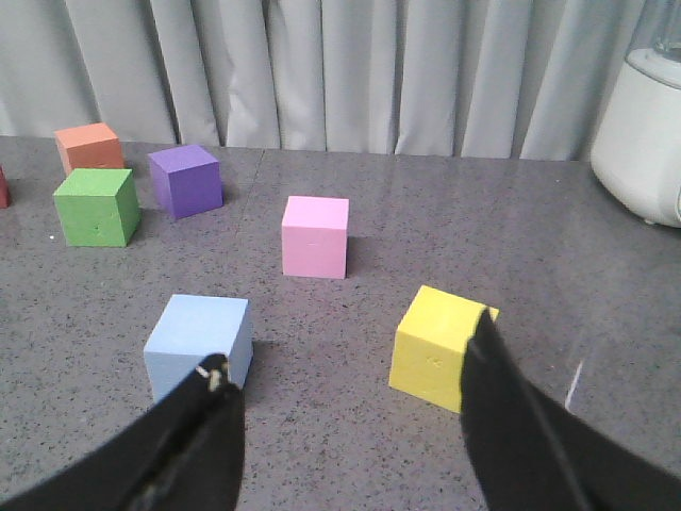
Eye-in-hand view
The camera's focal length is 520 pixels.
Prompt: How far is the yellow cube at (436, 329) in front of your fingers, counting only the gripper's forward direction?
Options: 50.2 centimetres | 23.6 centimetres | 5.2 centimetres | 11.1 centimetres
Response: 23.6 centimetres

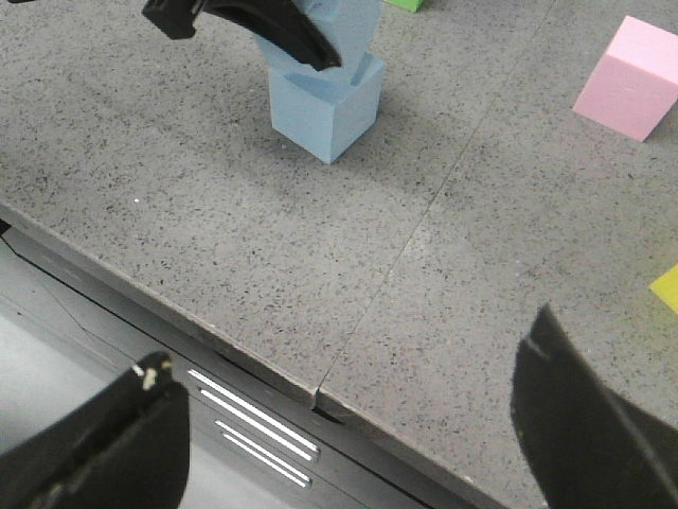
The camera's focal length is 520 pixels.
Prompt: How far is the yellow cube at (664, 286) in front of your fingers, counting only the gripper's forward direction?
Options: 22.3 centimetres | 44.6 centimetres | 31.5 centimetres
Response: 22.3 centimetres

